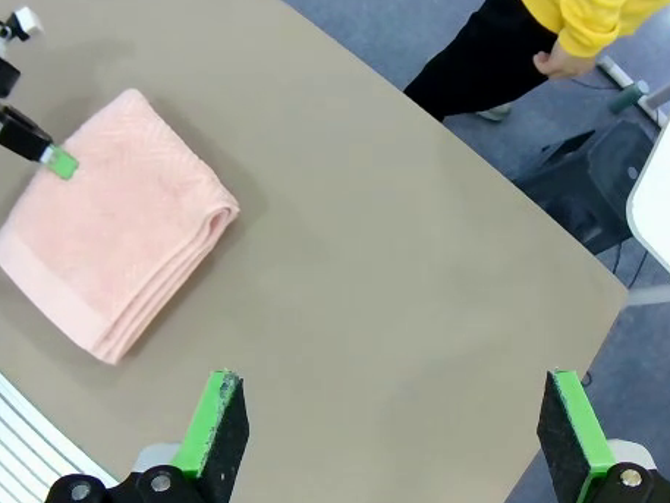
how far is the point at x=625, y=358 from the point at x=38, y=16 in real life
186.9 centimeters
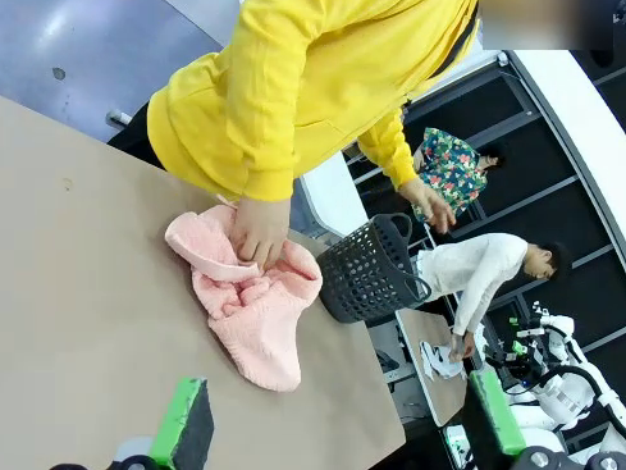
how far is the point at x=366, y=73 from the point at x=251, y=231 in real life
35.2 centimeters
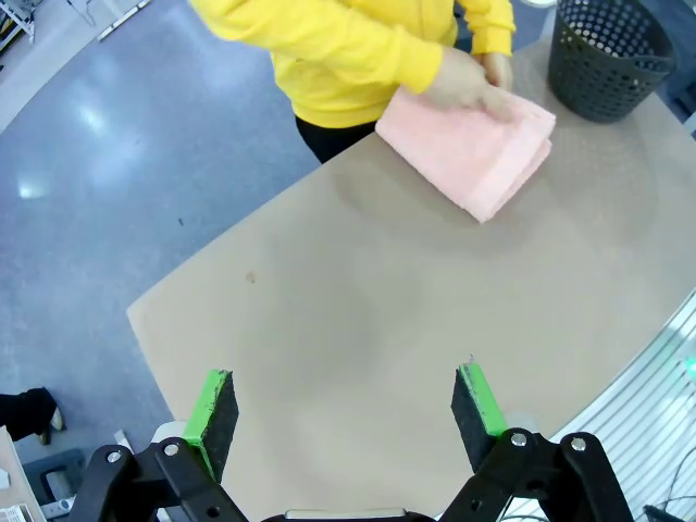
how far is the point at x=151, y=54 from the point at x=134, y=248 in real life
131.2 centimeters
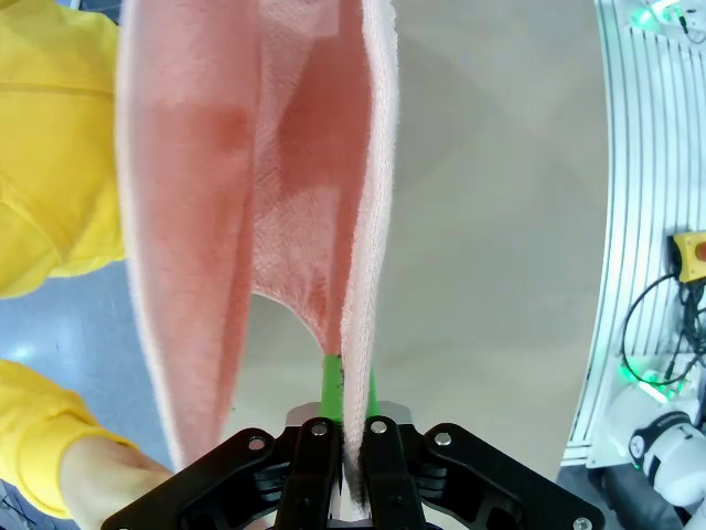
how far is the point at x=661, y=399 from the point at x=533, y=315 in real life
35.2 centimeters
